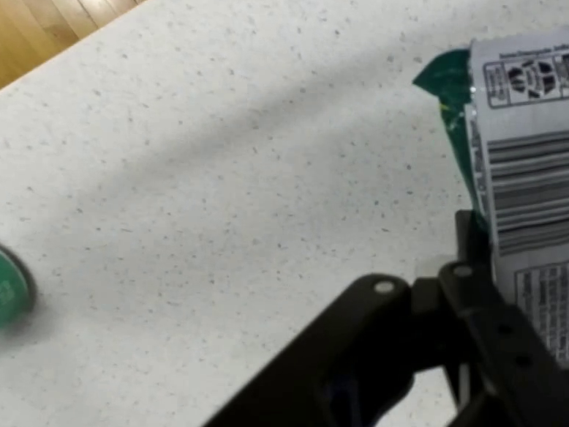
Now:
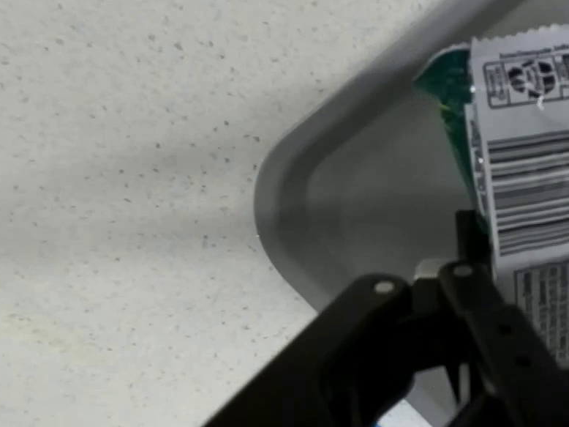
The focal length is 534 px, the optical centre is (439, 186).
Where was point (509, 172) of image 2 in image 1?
moved
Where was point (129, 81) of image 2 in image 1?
[373, 110]
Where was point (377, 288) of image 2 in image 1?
on the gripper
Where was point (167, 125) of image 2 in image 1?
[416, 144]
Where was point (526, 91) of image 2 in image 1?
moved
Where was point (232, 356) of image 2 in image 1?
hidden
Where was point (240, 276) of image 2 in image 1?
hidden
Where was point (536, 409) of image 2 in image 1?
on the gripper
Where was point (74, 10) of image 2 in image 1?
[313, 55]
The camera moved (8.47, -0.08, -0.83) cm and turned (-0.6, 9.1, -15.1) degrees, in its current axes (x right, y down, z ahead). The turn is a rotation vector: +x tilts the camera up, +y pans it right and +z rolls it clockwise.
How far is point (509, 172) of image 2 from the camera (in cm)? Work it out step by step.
Match in image 1: it moved, so can't triangulate
Depth by eye ≈ 13.5 cm
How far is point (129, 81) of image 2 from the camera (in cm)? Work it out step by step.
Match in image 1: (373, 110)
Lens distortion: small
Corrected for the turn = (373, 110) rotated by (0.6, -9.1, 15.1) degrees = (309, 76)
Shift in x = 309 − 129 = 180 px
Pixels from centre = 309 − 439 = -130 px
Depth = (focal length × move right − pixels from centre × move ahead) / shift = (534 × 8.47 − (-130) × (-0.83)) / 180 = (4522.98 − 107.9) / 180 = 4415.08 / 180 = 24.5 cm
